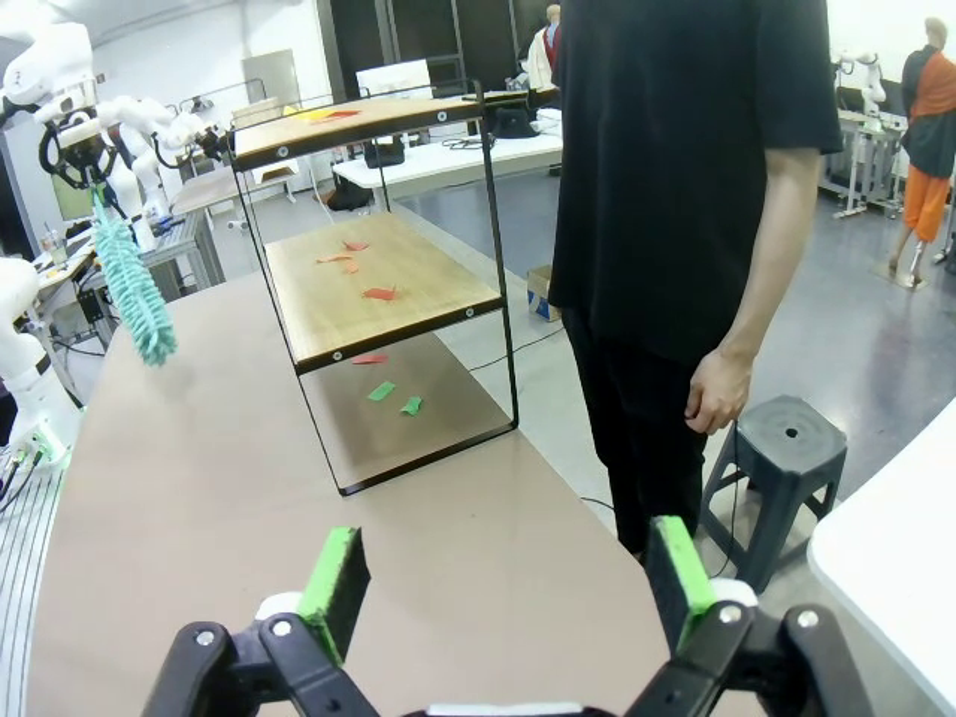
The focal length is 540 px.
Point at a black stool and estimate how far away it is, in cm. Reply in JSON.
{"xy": [784, 448], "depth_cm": 104.1}
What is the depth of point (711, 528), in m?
1.240
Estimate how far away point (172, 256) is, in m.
2.073
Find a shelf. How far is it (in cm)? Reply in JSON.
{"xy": [374, 284], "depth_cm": 57.4}
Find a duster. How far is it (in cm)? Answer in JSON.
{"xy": [132, 293], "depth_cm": 69.2}
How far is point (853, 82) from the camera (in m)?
3.406
